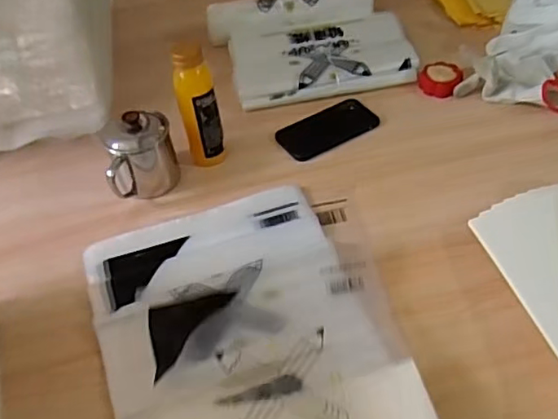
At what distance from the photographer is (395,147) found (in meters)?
0.813

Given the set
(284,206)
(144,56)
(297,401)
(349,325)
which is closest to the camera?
(297,401)

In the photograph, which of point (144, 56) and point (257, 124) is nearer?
point (257, 124)

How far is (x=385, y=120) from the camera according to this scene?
2.793ft

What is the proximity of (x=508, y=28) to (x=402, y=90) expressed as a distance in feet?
0.657

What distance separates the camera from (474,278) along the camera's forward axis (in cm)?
64.4

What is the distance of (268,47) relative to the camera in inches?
37.40

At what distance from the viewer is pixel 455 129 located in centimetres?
83.0

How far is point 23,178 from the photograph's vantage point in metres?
0.836

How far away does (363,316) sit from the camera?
24.26 inches

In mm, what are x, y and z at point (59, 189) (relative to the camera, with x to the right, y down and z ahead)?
(-310, -27, 824)

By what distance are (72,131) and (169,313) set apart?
0.395 m

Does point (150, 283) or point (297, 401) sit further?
point (150, 283)

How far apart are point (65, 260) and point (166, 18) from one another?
2.082 feet

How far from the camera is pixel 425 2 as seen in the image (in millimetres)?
1081

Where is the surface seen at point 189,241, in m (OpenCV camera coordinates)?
(-0.111, 0.041, 0.718)

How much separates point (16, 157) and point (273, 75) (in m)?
0.403

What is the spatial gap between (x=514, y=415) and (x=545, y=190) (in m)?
0.286

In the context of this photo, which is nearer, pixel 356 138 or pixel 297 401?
pixel 297 401

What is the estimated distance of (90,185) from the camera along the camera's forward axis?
2.716ft

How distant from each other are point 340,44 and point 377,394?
611mm

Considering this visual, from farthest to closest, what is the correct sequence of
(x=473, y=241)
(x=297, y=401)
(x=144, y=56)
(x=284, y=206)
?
(x=144, y=56)
(x=284, y=206)
(x=473, y=241)
(x=297, y=401)

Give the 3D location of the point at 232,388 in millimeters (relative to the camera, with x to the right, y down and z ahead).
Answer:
(-44, 173, 548)
